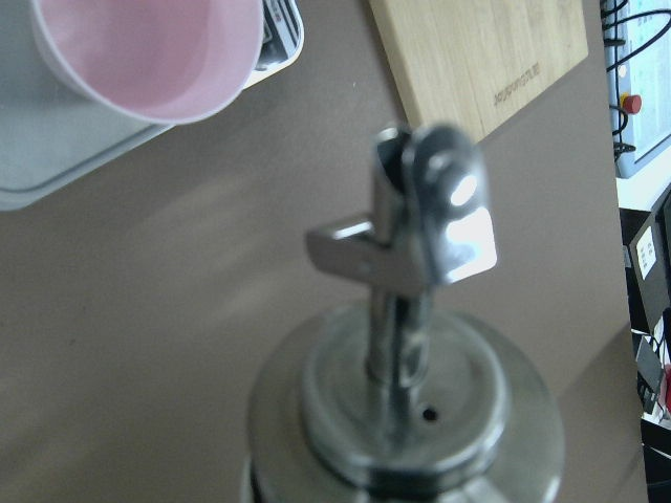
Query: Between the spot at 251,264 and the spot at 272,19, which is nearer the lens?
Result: spot at 272,19
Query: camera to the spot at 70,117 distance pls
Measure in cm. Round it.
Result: 22
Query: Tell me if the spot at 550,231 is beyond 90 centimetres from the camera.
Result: nope
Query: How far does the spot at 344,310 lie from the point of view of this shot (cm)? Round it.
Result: 15
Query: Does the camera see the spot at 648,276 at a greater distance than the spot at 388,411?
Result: yep
